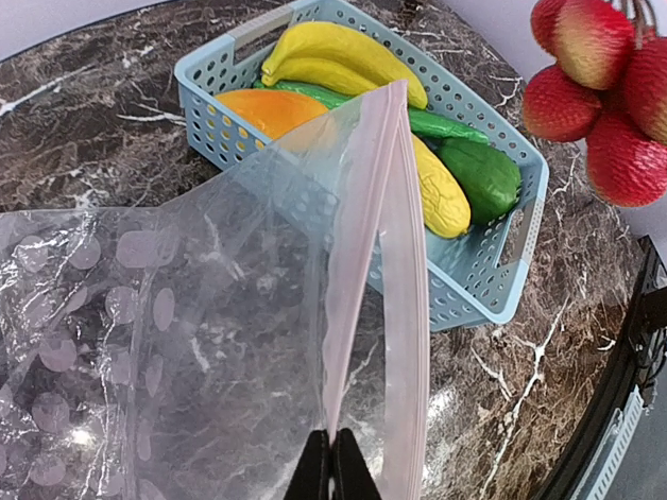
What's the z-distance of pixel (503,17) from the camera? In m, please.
Approx. 0.578 m.
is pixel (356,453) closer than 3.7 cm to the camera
No.
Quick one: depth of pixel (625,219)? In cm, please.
Approx. 53.3 cm.
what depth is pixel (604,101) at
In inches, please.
Approx. 3.8 in.
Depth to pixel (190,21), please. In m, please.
Approx. 0.349 m.
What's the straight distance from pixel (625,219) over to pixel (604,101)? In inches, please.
Approx. 24.8 in.
